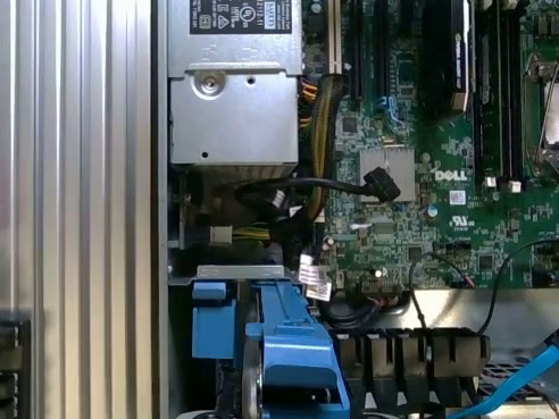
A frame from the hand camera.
Point (65, 91) or point (155, 17): which one is nearer the camera? Reply in plain English.
Point (155, 17) sits closer.
Is the camera more than 20 cm away from point (74, 114)? Answer yes or no.
yes
I'd like the distance from the camera to point (10, 411). Answer in centimetres. Reply in plain English.
Around 33.7 cm.
When you look at this picture and think about how far things are from the camera, which would you say is nearer, point (507, 328) or point (413, 386)? Reply in plain English.
The closer one is point (413, 386).
